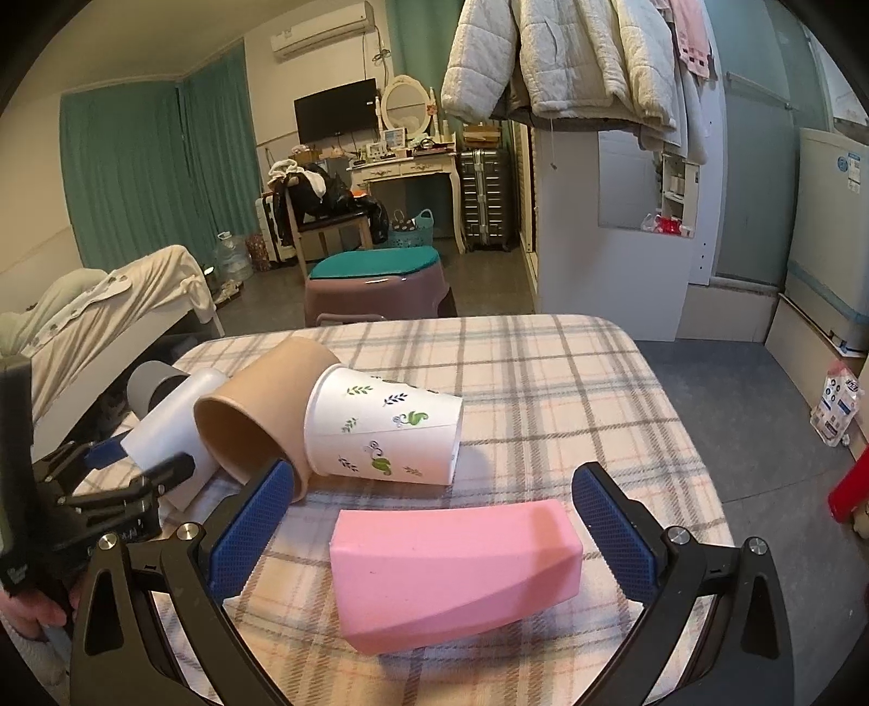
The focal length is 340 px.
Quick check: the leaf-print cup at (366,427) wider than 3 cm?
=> Yes
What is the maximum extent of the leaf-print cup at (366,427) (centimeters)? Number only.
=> 8.4
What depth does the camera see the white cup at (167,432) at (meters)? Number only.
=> 0.174
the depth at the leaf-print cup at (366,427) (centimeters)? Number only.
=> 17.1
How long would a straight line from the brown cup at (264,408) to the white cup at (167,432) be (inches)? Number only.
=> 3.8
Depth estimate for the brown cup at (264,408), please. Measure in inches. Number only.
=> 6.4
